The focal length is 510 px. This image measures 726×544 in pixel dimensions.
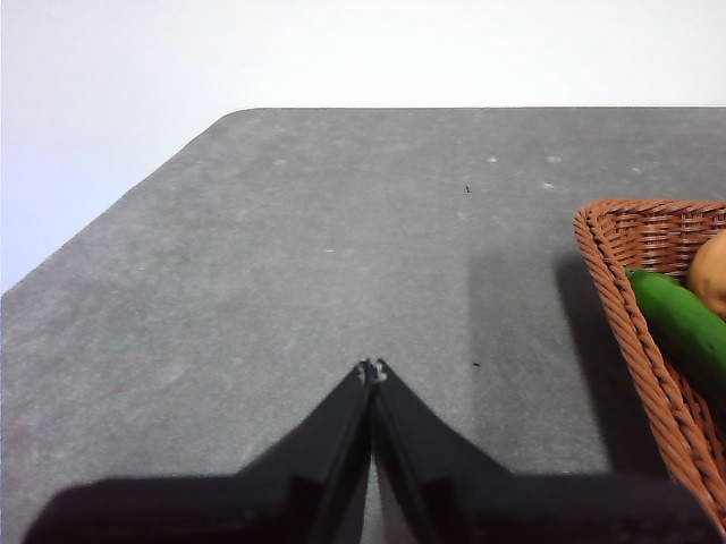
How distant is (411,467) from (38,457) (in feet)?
0.857

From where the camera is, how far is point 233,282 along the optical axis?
0.386 meters

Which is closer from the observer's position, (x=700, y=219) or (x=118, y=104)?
(x=700, y=219)

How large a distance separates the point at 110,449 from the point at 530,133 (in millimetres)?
556

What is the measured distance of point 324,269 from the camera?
1.300 ft

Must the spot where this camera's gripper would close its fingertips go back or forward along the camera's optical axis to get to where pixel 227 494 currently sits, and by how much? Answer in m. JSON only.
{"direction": "back", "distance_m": 0.069}

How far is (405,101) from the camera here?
73.7cm

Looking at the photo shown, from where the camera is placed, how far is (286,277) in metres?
0.389

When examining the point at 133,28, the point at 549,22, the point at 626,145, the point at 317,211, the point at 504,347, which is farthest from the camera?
the point at 133,28

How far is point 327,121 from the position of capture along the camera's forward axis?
712 millimetres

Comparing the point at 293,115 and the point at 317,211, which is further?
the point at 293,115

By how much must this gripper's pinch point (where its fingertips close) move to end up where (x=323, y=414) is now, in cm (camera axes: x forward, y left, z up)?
(-2.5, 1.0, 0.3)

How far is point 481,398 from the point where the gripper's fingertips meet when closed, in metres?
0.174

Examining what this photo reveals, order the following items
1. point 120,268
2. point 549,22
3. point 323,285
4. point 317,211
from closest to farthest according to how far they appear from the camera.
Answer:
point 323,285 → point 120,268 → point 317,211 → point 549,22

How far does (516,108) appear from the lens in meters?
0.719

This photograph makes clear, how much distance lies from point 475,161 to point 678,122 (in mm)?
283

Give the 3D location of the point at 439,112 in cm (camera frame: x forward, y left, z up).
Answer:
(72.1, -9.5, 22.4)

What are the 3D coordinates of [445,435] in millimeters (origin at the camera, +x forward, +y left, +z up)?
(90, -13, -28)

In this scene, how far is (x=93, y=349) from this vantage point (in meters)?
0.329

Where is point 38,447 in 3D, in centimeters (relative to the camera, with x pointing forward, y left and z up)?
(26.7, 17.2, -9.0)

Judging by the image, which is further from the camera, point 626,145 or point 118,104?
point 118,104

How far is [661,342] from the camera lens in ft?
0.916

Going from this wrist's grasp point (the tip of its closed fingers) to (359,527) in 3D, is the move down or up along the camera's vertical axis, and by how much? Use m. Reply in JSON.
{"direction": "down", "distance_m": 0.022}

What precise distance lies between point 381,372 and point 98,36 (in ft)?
2.615

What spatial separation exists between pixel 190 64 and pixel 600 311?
0.654 m

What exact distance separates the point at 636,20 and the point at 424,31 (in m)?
0.267

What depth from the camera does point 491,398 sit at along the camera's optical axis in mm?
282
